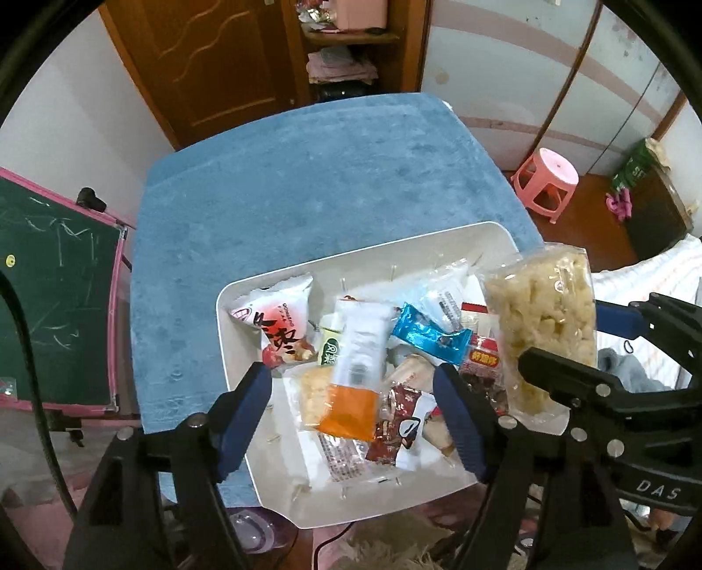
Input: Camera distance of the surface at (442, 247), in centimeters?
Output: Approximately 28.1 centimeters.
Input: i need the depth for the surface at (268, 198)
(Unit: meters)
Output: Approximately 0.379 meters.
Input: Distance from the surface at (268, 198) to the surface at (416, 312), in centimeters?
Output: Approximately 27.7 centimeters.
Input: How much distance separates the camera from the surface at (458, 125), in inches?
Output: Approximately 17.0 inches.
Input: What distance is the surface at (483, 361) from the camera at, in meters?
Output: Approximately 0.240 meters.
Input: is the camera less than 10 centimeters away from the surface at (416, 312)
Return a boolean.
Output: False
